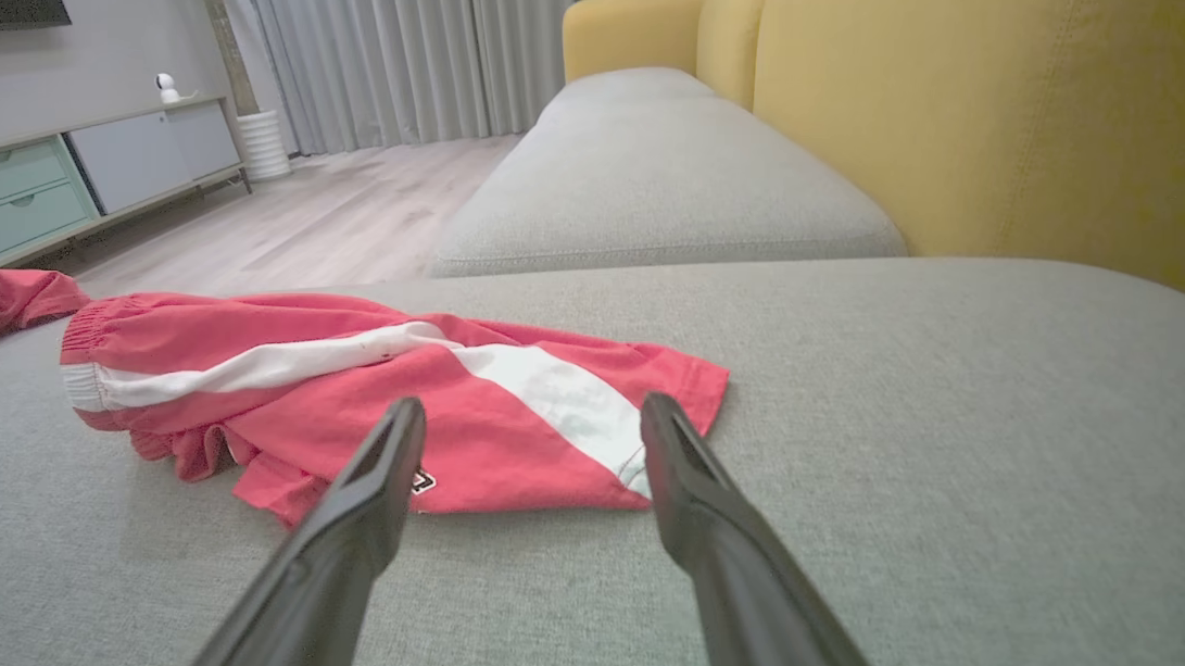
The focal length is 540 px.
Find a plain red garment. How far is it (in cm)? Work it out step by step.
Pixel: (261, 378)
Edge pixels: (76, 408), (715, 412)
Size in the image = sqrt((715 - 76)**2 + (412 - 408)**2) = 639 px
Real size ~ 27.9 cm
Depth = focal length * real size / size in the image = 540 * 27.9 / 639 = 23.6 cm
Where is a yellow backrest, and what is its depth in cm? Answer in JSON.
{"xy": [990, 63], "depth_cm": 46.3}
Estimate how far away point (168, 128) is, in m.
2.37
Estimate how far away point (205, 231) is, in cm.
233.1
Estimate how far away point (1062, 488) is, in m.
0.20
